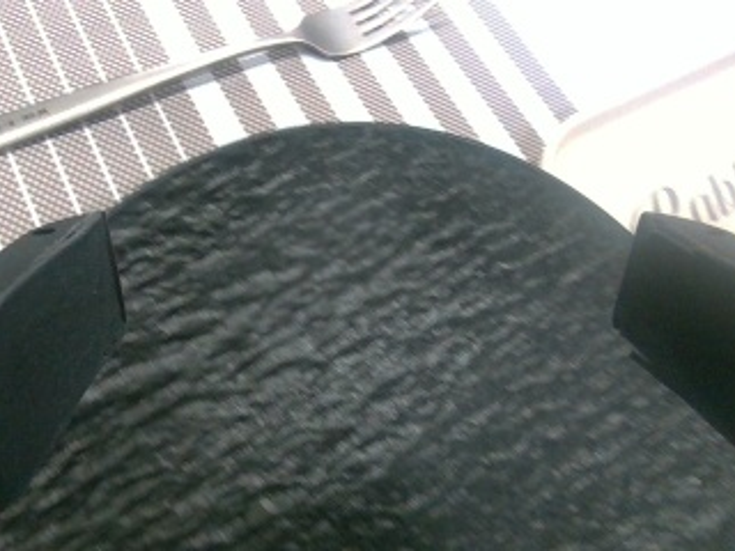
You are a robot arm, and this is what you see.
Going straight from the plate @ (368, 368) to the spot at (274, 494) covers 4.2 centimetres.
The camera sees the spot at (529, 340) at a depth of 15.1 centimetres.
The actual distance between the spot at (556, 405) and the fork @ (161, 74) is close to 17.0 centimetres.
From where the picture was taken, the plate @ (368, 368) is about 14.4 centimetres away.
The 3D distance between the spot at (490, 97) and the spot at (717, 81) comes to 10.1 centimetres.
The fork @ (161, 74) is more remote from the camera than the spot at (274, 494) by 4.4 centimetres.
